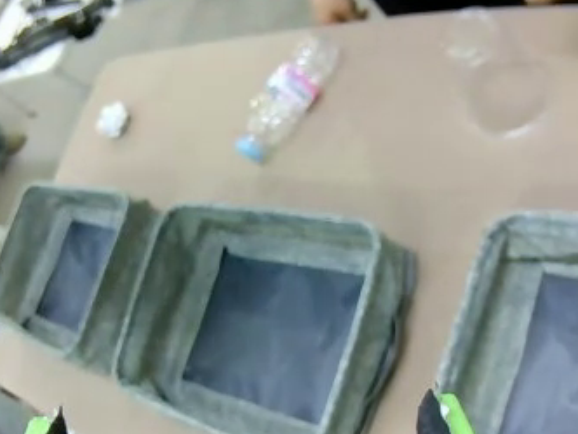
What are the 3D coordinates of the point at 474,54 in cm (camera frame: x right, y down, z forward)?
(20.2, -17.5, 66.0)

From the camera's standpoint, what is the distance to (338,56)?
2.537 feet

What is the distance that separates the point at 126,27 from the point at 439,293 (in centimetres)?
284.0

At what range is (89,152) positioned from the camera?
1030 mm

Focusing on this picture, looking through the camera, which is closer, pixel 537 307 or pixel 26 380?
pixel 537 307

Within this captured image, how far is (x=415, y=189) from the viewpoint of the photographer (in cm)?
63.9

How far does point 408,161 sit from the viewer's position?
0.656 metres

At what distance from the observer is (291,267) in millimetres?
680

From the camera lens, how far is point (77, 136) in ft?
3.529

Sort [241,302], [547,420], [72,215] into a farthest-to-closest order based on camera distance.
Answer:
[72,215] → [241,302] → [547,420]

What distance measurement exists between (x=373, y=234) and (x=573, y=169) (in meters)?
0.197

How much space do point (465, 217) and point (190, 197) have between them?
381 millimetres

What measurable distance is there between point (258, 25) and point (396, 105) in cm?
185.5

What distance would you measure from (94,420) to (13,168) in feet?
9.405

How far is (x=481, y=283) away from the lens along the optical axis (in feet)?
1.627

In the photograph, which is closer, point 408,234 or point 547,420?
point 547,420

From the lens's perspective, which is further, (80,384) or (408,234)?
(80,384)

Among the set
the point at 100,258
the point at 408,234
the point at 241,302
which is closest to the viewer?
the point at 408,234

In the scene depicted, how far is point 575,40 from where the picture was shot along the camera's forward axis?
592 mm

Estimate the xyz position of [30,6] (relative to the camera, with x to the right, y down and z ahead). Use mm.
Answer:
(-836, -707, 1910)

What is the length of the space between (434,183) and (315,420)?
0.259 meters

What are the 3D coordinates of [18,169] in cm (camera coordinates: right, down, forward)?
(-146.1, -26.8, 324.8)

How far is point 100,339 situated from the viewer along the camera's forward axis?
2.429 feet
